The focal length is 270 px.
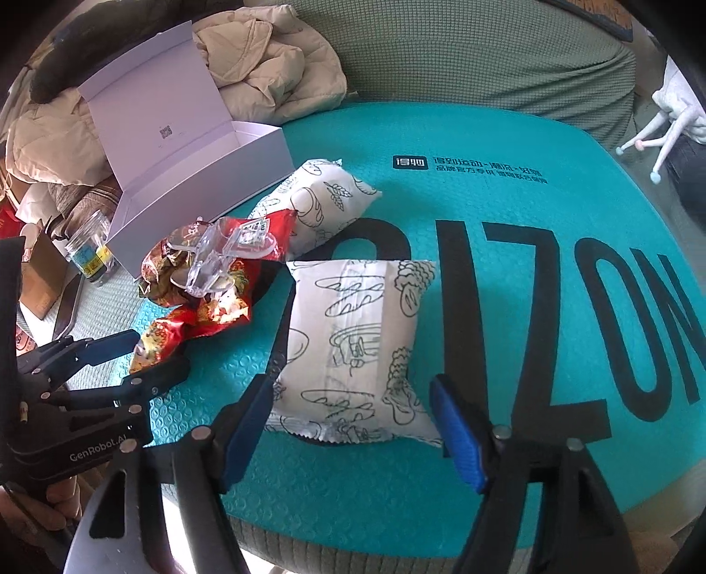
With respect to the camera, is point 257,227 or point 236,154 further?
point 236,154

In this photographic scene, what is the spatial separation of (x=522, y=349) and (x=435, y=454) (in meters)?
0.081

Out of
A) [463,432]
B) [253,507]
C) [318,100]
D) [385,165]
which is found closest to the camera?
[463,432]

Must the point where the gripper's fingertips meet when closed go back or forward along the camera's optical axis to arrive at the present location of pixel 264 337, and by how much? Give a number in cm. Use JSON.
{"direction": "forward", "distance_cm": 3.9}

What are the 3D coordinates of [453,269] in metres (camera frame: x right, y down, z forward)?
(0.072, -0.025, 0.177)

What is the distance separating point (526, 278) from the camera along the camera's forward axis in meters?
0.164

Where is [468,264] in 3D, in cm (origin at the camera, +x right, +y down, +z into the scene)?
(8.4, -2.9, 17.8)

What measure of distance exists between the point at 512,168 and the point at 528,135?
0.523 ft

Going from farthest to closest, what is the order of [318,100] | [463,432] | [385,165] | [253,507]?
[318,100] > [385,165] > [253,507] > [463,432]

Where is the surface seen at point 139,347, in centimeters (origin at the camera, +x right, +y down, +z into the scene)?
(-13.7, 2.7, 13.6)

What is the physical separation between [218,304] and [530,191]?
303mm

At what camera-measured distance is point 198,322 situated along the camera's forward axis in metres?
0.157

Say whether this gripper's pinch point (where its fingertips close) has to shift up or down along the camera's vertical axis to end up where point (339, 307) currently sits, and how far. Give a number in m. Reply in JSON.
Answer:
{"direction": "up", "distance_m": 0.036}

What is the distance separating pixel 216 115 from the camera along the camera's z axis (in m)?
0.335

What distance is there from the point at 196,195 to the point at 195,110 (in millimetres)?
258

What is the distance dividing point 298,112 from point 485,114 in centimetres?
35.0

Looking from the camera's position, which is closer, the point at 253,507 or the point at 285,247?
the point at 253,507

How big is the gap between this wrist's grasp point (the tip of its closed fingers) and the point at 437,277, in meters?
0.092

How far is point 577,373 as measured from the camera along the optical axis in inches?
4.71

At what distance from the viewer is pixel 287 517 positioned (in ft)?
0.330

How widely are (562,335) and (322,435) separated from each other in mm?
158

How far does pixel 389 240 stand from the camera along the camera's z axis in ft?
0.659

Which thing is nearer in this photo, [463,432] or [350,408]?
[463,432]

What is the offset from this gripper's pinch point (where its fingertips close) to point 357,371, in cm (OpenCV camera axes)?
(0.2, -1.0, -2.1)

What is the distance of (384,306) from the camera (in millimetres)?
113

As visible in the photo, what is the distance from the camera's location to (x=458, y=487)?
10.0 centimetres

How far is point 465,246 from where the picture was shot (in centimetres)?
18.8
